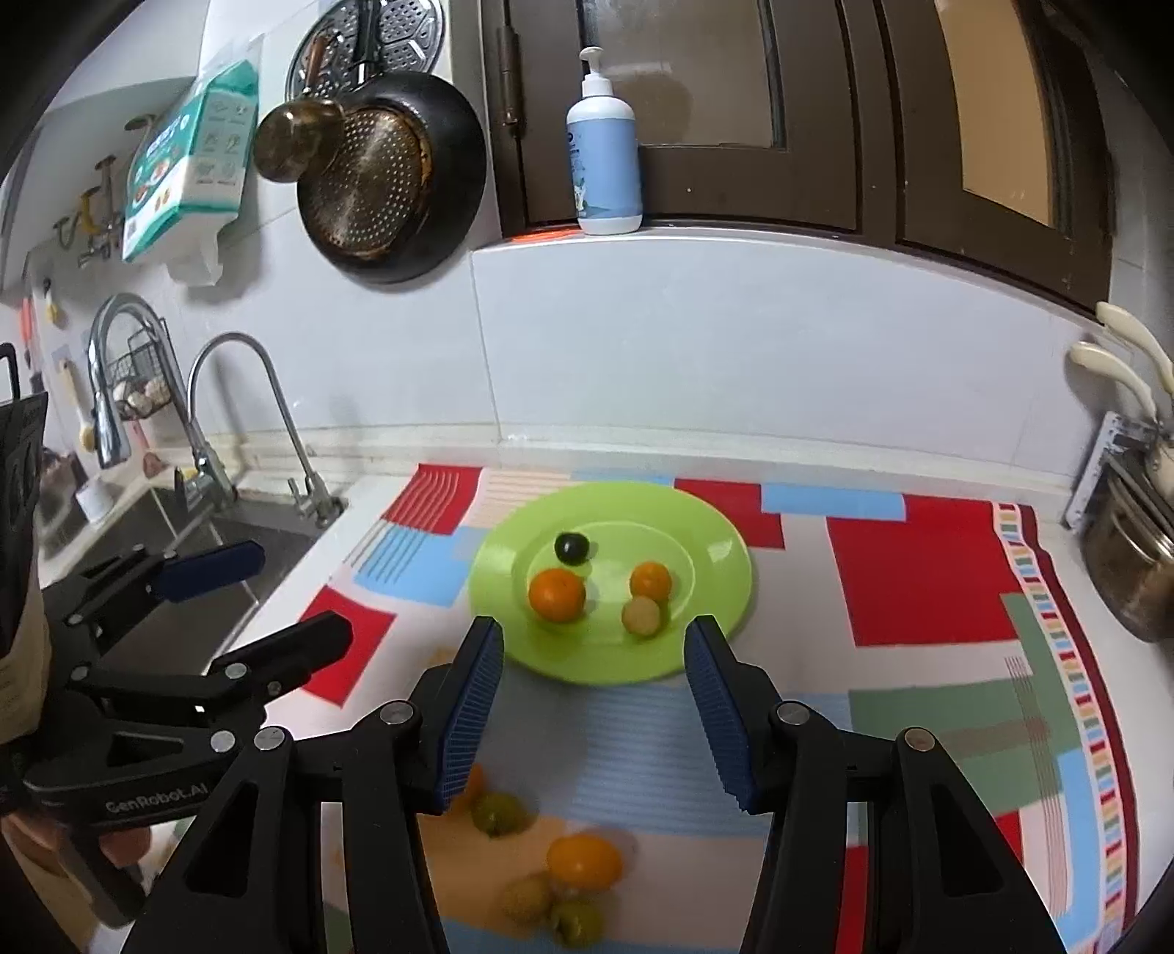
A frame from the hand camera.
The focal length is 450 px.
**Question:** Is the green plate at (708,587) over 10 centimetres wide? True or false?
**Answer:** True.

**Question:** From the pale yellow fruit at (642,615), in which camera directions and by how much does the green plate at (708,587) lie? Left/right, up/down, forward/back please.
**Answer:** Right: 5.3 centimetres, up: 1.2 centimetres, forward: 3.3 centimetres.

